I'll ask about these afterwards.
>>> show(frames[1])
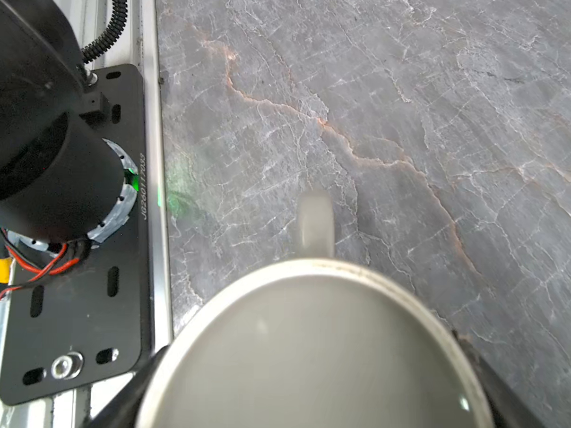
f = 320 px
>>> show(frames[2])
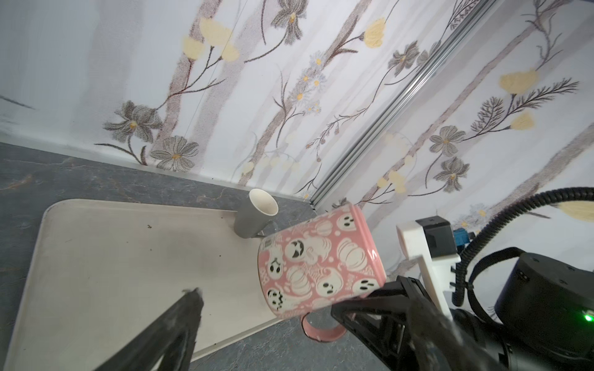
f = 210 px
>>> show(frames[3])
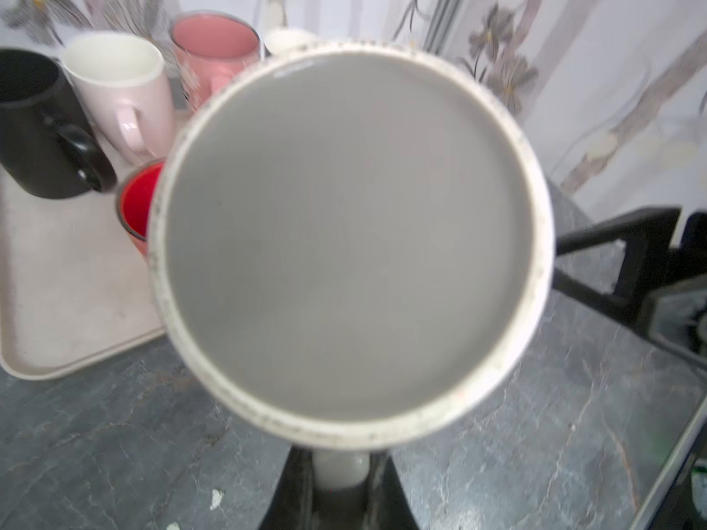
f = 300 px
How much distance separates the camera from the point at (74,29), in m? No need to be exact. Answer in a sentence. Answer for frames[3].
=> It's 0.38 metres away.
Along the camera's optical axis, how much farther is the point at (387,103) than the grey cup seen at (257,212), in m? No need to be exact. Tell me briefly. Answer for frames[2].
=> by 0.33 metres
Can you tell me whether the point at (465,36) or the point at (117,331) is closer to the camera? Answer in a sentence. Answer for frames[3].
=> The closer one is the point at (117,331).
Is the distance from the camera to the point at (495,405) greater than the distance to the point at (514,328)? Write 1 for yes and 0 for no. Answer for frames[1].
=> 0
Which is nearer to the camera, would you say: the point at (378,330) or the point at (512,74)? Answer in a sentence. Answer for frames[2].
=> The point at (378,330) is nearer the lens.
